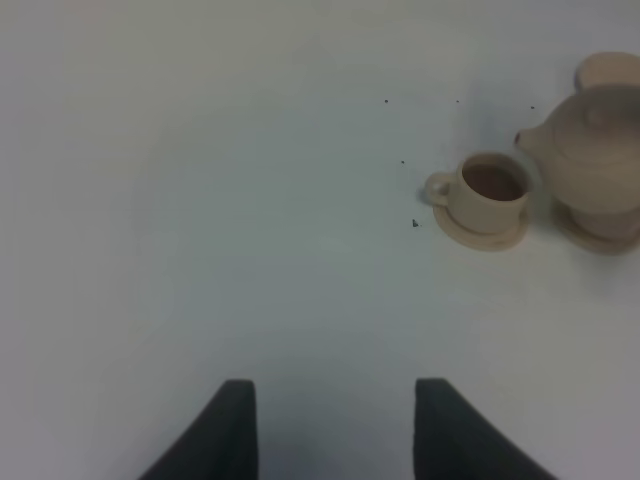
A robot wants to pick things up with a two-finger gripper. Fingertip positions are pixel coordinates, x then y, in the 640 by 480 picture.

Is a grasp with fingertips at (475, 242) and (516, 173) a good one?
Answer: Yes

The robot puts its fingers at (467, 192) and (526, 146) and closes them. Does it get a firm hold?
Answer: No

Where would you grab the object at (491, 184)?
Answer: [[443, 169], [538, 233]]

